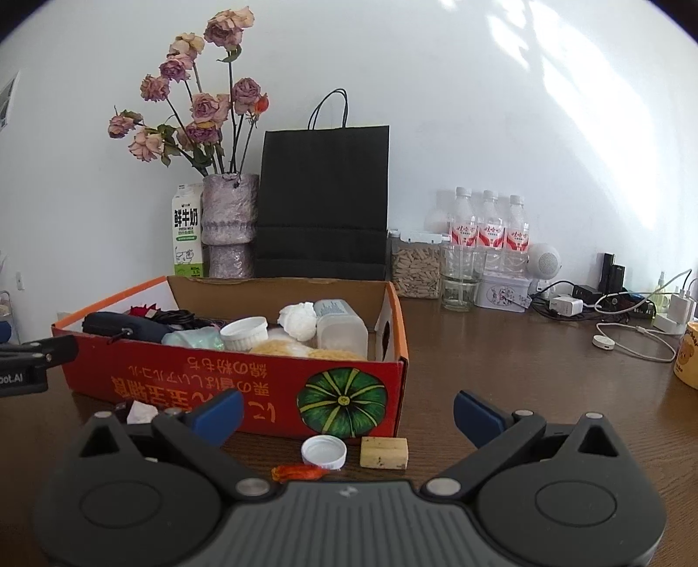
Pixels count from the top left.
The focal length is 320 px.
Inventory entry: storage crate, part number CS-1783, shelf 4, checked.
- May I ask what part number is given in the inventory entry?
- CS-1783
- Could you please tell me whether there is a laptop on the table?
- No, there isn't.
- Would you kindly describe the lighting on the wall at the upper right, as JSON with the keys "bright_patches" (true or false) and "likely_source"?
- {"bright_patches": true, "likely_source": "sunlight"}
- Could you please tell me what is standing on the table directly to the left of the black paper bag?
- A vase of flowers
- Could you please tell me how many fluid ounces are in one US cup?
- 8 fluid ounces
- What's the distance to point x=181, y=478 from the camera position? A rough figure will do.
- approx. 0.05m
